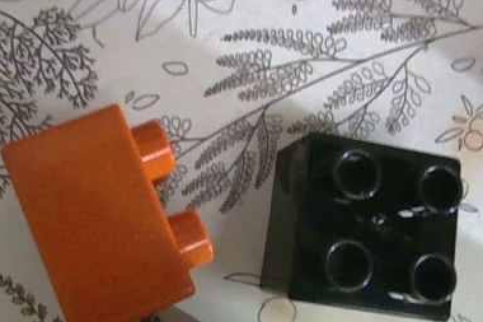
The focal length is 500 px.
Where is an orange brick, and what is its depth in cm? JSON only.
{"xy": [99, 225], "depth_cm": 7.3}
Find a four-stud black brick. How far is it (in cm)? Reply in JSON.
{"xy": [367, 225], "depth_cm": 9.0}
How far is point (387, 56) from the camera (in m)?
0.117
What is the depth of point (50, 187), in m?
0.073
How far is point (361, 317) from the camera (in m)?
0.108
